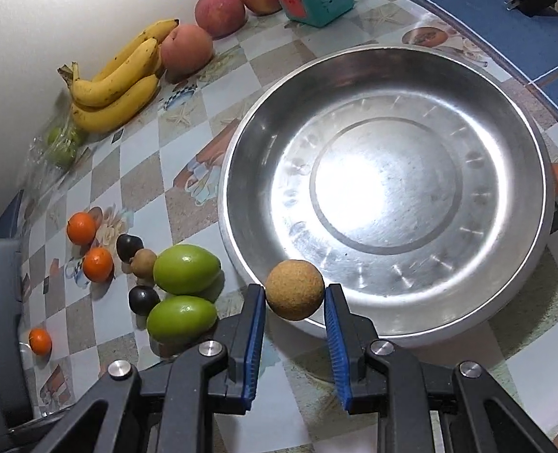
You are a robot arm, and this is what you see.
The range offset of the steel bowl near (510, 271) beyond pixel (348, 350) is 0.051 meters.
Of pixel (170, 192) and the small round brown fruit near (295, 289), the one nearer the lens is the small round brown fruit near (295, 289).
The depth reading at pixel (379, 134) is 0.217 meters.
